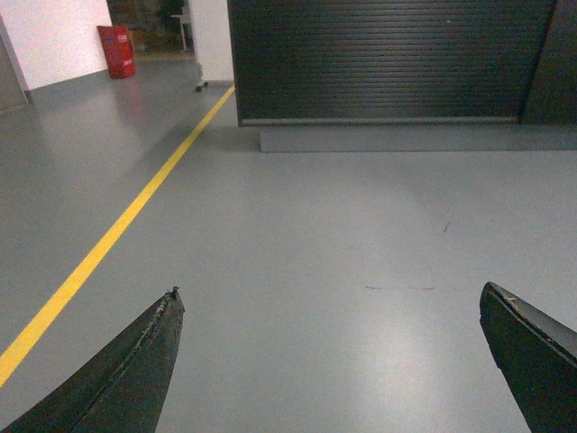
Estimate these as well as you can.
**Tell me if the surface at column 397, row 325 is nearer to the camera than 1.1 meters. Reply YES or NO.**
YES.

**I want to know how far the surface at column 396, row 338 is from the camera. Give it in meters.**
0.808 meters.

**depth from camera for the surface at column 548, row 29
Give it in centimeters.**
156.1 centimeters.

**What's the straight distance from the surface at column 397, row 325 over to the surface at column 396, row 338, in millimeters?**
40 millimeters.

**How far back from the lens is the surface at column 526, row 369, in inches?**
3.2 inches.

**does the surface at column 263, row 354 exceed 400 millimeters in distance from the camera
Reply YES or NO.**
YES.

